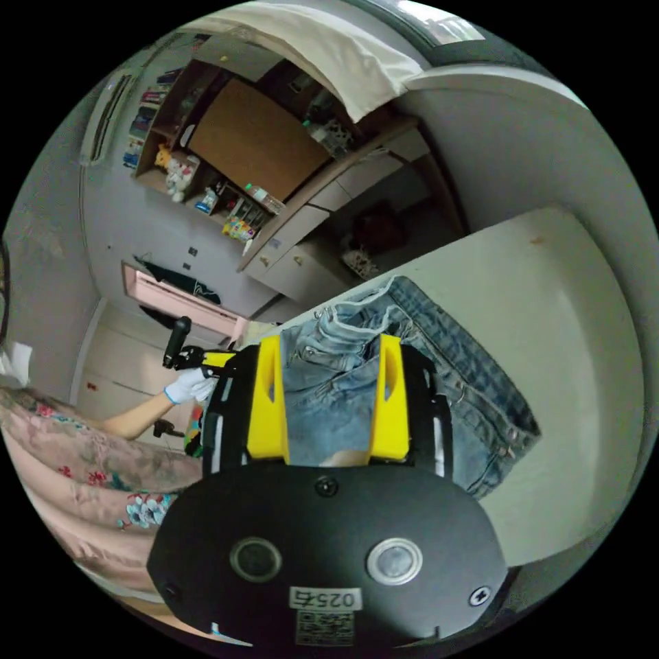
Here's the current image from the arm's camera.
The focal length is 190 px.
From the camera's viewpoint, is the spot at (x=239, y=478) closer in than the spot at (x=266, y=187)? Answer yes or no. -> yes
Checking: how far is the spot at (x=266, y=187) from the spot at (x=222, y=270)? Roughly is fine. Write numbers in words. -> one hundred twenty-three centimetres
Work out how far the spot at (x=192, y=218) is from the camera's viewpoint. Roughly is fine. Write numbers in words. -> one hundred seventeen centimetres
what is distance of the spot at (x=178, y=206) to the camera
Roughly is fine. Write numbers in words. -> one hundred four centimetres
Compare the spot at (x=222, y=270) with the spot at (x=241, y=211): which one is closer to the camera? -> the spot at (x=241, y=211)
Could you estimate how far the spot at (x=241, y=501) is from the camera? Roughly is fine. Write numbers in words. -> four centimetres
